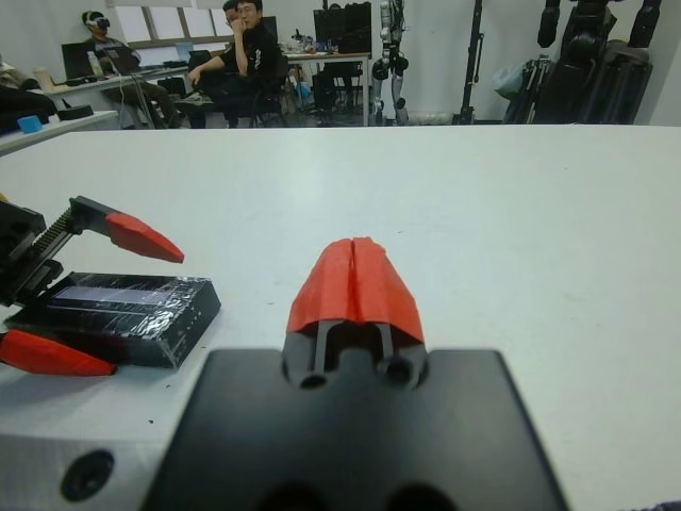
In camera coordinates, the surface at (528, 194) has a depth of 34.3 cm.
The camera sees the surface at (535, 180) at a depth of 37.1 cm.
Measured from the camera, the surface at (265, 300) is 22.1 cm away.
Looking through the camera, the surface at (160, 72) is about 255.8 cm away.
